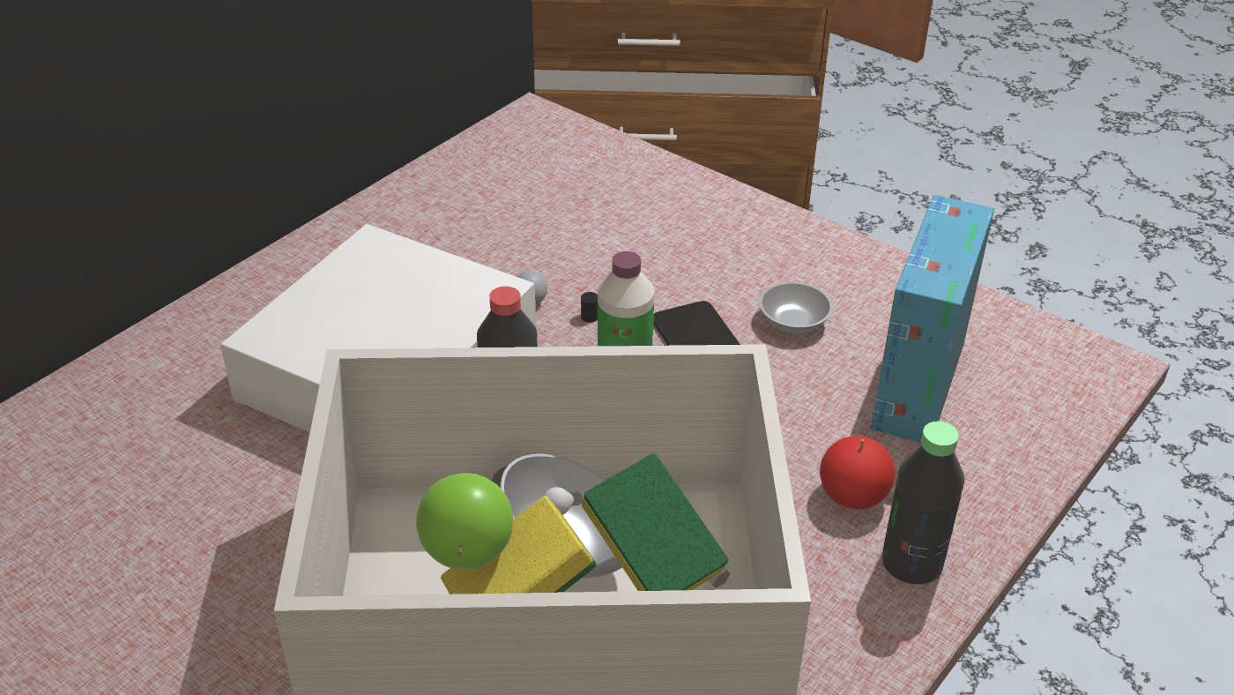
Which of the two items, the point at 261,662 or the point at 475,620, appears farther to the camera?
the point at 261,662

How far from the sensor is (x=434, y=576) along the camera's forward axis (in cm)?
126.2

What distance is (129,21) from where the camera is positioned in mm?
1372

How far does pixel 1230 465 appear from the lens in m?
2.37

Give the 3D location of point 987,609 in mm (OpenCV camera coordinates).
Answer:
(336, 237, 1246)

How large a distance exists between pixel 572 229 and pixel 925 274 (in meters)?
0.51

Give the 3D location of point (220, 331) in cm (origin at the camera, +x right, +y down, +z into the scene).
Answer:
(-44.2, -1.8, 153.3)

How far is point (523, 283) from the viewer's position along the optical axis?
147.9cm

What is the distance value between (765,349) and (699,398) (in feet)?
0.26

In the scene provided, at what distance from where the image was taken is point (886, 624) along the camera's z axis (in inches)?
48.41

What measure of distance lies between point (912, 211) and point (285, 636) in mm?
2171

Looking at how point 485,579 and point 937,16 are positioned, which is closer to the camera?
point 485,579

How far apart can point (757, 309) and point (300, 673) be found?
2.340ft

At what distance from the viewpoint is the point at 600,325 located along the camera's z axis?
4.791 ft

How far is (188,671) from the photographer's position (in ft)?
3.88

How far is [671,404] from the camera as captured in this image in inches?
50.70

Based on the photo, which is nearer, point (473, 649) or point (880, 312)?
point (473, 649)
